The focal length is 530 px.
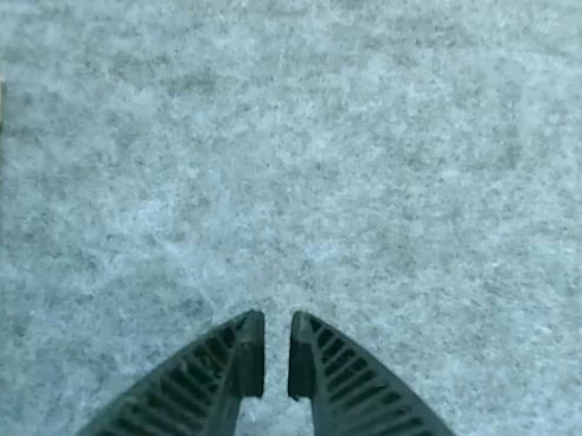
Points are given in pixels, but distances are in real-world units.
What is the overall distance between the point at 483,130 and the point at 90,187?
4.63 inches

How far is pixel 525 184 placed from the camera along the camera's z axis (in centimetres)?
16.0

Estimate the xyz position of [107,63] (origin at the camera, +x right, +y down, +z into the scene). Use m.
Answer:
(-0.056, -0.047, 0.164)

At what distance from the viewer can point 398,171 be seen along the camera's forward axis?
0.159m

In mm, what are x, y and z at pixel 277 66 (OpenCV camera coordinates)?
(-4, -47, 167)

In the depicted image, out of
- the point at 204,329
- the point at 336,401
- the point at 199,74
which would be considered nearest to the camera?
the point at 336,401

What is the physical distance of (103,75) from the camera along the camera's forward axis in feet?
0.534

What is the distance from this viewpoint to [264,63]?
16.7 centimetres

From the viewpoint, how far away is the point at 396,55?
170 millimetres

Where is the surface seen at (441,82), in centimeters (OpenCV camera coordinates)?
(4.7, -4.3, 16.8)

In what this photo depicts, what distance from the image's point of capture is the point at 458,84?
168 mm

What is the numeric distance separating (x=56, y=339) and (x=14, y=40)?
0.092 m

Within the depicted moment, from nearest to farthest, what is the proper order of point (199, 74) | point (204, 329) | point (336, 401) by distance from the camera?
point (336, 401), point (204, 329), point (199, 74)

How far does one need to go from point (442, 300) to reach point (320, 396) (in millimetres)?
67

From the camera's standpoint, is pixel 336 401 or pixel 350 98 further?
pixel 350 98

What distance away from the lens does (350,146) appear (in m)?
0.160

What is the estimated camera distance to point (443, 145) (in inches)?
6.38

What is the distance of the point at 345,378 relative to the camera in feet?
0.332

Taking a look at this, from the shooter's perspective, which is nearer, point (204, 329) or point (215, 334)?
point (215, 334)

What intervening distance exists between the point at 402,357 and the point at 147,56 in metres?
0.117

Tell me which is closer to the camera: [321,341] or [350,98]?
[321,341]

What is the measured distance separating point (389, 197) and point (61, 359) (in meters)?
0.100

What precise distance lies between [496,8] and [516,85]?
2.9cm
